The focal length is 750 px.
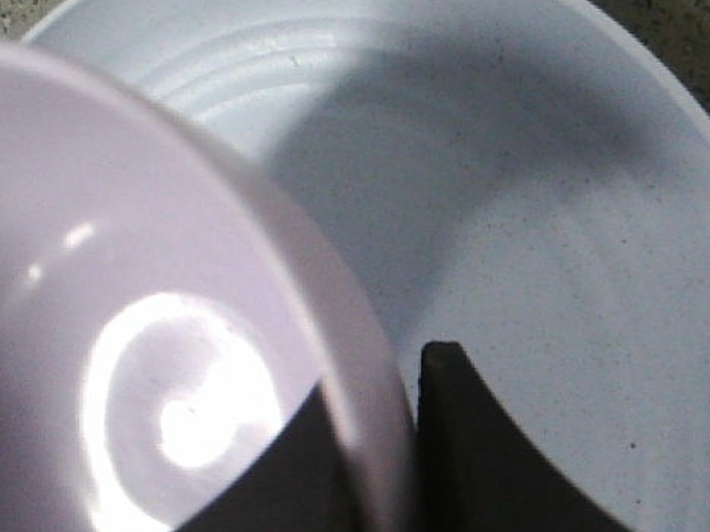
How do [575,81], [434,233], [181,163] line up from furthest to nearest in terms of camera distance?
[434,233]
[575,81]
[181,163]

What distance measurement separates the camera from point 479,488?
0.082m

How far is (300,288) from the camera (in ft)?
0.277

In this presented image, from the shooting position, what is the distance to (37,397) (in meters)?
0.174

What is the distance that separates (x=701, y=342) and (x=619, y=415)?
0.91 inches

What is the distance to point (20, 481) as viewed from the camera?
174mm

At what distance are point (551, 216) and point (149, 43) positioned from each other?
11.9cm

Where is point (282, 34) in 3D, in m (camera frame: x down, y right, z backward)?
(-0.057, -0.018, -0.183)

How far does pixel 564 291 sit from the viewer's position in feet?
0.516

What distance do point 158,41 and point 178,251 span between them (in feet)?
0.271

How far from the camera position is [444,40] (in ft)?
0.548

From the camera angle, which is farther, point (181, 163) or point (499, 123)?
point (499, 123)

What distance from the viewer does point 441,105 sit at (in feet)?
0.558

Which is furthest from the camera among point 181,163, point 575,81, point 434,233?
point 434,233

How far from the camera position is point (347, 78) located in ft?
0.593

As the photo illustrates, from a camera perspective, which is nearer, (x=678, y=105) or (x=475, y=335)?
(x=678, y=105)

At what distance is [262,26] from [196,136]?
0.100 m

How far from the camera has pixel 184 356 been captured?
157 millimetres

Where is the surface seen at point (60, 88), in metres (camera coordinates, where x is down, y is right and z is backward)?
(-0.025, -0.041, -0.106)

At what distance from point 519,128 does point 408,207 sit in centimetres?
3.1

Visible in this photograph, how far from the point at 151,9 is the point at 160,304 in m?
0.088

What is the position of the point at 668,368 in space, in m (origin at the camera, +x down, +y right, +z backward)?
(0.020, 0.062, -0.148)

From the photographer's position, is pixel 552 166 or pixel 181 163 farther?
pixel 552 166
